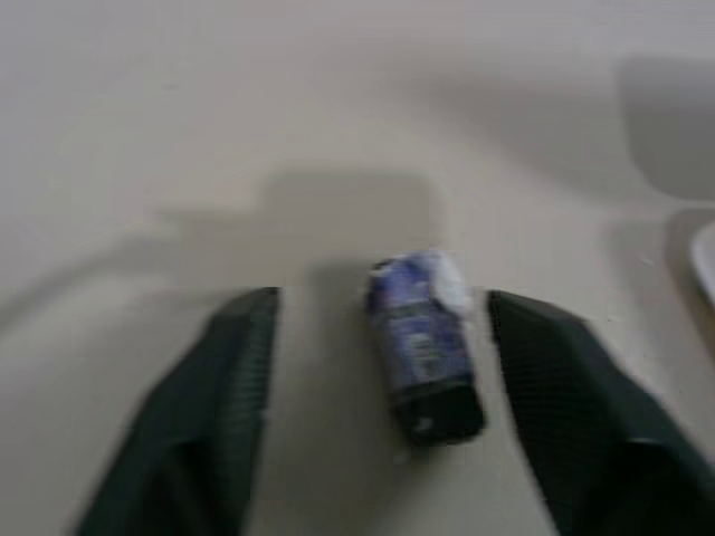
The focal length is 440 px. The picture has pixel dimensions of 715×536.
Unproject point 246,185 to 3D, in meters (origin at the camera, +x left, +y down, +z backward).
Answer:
(0.032, -0.024, -0.126)

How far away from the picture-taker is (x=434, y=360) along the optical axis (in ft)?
0.301

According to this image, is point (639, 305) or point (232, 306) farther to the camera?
point (639, 305)

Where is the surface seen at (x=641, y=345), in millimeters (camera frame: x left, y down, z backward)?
(-76, 20, -116)

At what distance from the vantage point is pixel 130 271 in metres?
0.110

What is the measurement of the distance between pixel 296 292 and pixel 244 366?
0.041 m

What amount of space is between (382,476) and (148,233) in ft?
0.275

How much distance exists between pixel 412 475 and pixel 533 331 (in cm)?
4.1

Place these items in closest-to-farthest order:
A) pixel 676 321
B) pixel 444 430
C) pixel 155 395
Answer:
pixel 155 395
pixel 444 430
pixel 676 321

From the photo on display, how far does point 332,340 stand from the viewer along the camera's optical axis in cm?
10.8

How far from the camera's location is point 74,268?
0.357 feet

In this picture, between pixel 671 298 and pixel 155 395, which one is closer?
pixel 155 395

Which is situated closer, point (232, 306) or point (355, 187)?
point (232, 306)

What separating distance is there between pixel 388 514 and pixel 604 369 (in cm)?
5.1

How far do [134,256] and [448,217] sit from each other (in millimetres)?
86

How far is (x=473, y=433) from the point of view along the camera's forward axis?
0.090 m

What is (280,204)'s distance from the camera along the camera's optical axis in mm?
124

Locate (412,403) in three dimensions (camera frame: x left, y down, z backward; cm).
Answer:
(-1.1, 2.7, -9.0)

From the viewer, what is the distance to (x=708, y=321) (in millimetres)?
121

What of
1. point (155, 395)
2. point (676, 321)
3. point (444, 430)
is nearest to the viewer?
point (155, 395)

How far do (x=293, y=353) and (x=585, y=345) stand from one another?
0.062 metres

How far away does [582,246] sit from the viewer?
0.426ft

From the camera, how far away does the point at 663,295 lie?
0.124 m
